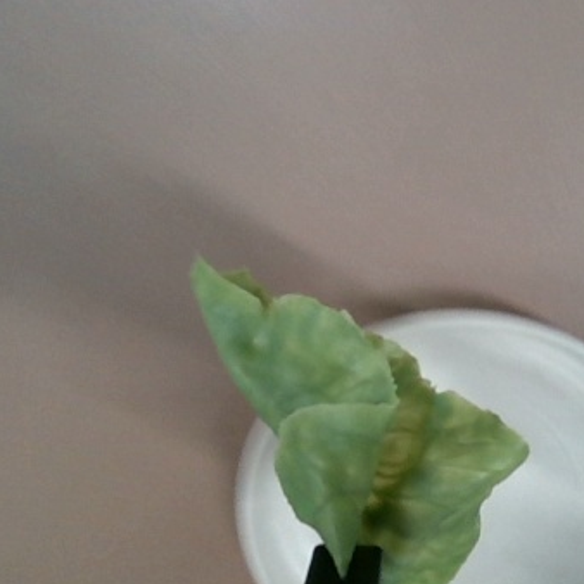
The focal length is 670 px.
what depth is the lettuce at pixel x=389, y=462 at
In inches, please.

Looks like 6.2 in.

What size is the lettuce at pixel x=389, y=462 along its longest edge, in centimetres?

It comes to about 7.6 cm.

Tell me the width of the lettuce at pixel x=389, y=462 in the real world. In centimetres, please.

Around 4.1 cm across.

